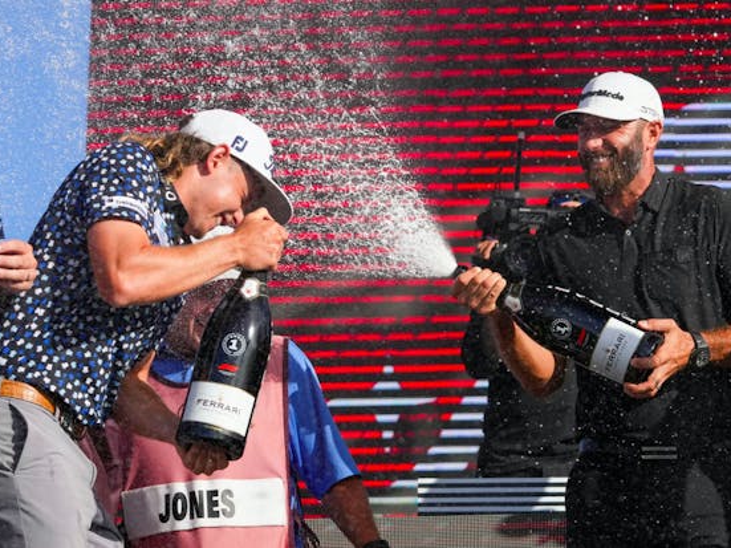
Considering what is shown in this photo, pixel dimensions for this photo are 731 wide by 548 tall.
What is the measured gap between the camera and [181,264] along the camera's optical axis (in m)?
6.08

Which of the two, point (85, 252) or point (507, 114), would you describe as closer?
point (85, 252)

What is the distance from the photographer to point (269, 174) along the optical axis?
7.19 metres

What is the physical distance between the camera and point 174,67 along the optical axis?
1368cm

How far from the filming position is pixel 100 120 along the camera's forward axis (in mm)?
13765

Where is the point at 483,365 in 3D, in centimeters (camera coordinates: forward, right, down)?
(1049, 45, 35)

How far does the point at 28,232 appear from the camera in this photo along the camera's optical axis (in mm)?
11774

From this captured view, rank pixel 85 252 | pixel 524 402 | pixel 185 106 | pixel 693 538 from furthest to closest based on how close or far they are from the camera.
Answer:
pixel 185 106 > pixel 524 402 > pixel 693 538 > pixel 85 252

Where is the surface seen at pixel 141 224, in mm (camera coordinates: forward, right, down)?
(6077, -494, -108)

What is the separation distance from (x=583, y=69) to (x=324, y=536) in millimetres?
5554

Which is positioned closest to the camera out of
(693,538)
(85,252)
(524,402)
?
(85,252)

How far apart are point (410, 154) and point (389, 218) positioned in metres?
0.36

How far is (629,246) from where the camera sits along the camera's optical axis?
791 centimetres

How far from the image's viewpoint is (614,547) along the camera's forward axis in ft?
24.7

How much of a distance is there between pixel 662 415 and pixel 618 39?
6458 millimetres

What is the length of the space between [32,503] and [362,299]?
809 cm

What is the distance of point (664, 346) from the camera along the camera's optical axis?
7.14 meters

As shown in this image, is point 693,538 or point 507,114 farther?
point 507,114

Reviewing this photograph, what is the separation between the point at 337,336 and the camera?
13.9 meters

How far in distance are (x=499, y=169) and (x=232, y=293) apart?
6.84 m

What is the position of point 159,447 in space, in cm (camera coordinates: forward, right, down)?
(682, -51, 43)

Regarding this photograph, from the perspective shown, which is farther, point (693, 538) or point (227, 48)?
point (227, 48)

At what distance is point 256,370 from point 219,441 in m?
0.44
